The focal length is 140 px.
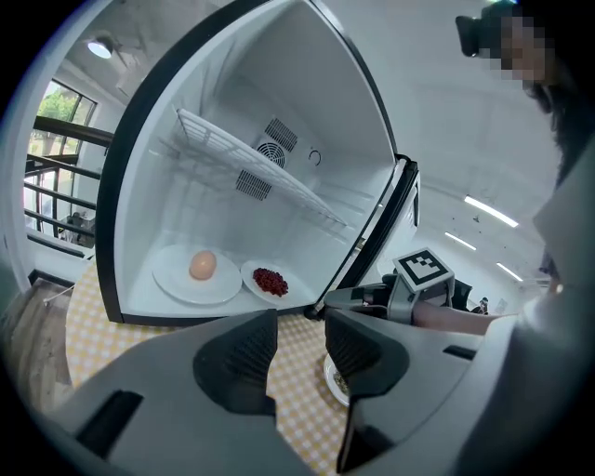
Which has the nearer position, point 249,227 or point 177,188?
point 177,188

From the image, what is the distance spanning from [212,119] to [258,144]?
11.5 cm

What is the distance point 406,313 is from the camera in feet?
0.42

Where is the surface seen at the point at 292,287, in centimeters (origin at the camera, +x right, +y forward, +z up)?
(-1.6, 34.2, -12.2)

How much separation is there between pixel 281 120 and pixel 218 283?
386 millimetres

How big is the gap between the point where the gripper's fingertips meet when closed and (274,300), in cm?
16.9

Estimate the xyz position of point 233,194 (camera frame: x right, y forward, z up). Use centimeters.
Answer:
(-15.6, 31.1, 10.7)

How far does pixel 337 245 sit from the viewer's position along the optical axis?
1.130 ft

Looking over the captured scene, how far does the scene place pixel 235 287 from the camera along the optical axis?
0.23 metres

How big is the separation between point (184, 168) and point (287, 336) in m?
0.41

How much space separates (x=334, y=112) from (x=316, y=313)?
478 mm

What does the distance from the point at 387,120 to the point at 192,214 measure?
0.45 meters

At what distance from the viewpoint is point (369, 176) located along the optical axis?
1.053ft

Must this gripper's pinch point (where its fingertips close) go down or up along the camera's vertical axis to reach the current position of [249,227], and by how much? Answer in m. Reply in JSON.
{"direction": "up", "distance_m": 0.087}

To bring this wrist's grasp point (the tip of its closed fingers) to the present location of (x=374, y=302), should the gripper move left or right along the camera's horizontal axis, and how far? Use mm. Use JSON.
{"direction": "right", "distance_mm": 96}

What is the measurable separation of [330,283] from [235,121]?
17.24 inches

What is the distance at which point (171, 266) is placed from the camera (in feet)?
0.57

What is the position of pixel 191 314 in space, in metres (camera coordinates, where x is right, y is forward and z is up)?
(-0.144, 0.149, -0.102)

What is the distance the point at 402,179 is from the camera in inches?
11.09

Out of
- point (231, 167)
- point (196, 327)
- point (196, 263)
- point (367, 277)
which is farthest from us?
point (367, 277)

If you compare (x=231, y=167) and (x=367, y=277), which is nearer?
(x=231, y=167)

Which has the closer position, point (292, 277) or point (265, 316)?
point (265, 316)

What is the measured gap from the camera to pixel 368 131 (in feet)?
0.77

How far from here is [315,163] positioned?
1.316ft

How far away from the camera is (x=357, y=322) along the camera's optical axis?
70 mm

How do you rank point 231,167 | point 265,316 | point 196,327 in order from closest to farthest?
point 196,327, point 265,316, point 231,167

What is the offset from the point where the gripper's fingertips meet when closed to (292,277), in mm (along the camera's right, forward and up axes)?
(-26, 279, -55)
